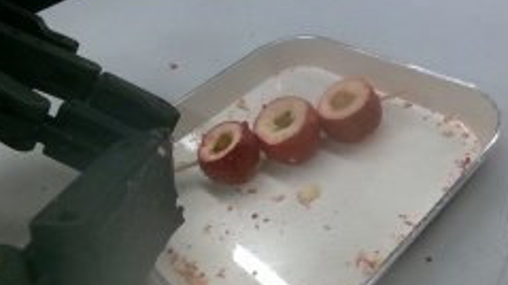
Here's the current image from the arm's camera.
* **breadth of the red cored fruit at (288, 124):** 1.1 inches
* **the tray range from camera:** 7.2 inches
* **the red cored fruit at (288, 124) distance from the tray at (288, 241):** 2.3 inches
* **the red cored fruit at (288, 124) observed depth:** 8.5 inches
